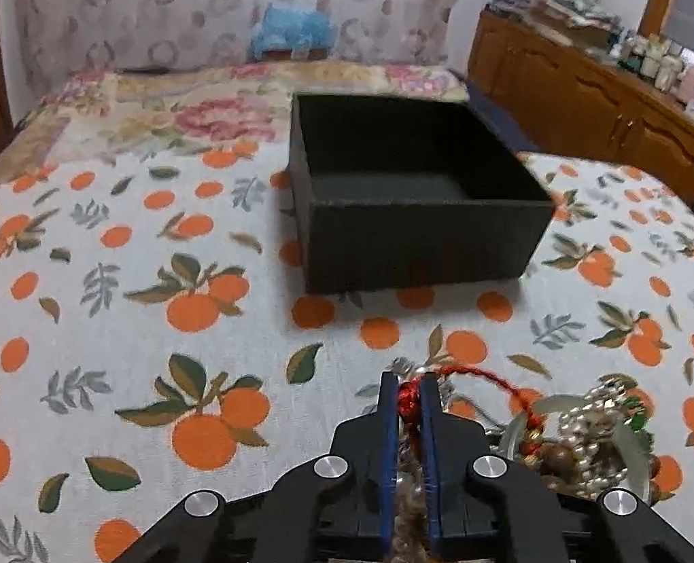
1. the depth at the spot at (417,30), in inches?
Somewhere near 72.2 in.
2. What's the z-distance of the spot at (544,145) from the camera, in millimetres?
The depth is 1610 mm.
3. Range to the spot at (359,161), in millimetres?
About 290 mm.
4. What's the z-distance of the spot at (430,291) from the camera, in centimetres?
Close to 22.2 cm.
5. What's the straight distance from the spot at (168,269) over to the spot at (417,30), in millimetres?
Close to 2101 mm.
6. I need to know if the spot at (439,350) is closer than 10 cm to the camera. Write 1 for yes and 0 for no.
0
